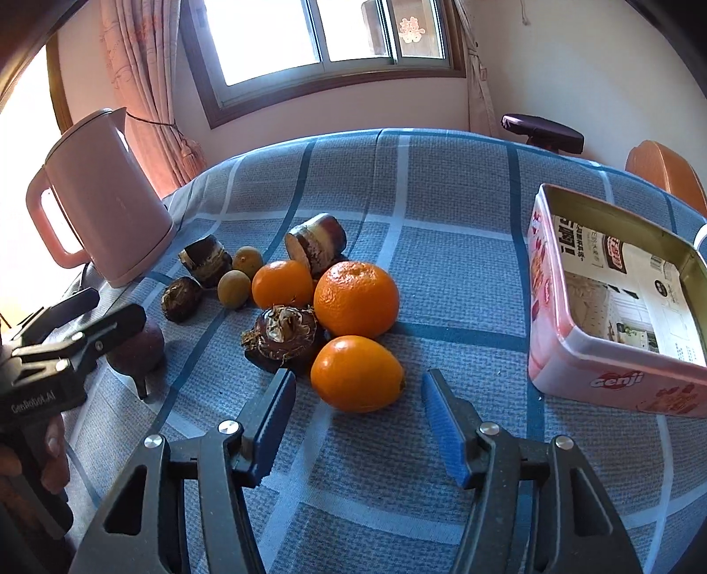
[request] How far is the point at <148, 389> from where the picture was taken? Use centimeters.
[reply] 14.9 centimeters.
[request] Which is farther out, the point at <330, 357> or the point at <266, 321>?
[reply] The point at <266, 321>.
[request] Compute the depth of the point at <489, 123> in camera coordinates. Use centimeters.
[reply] 161.4 centimeters.
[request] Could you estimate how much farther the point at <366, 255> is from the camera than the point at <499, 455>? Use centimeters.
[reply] 14.3 centimeters.
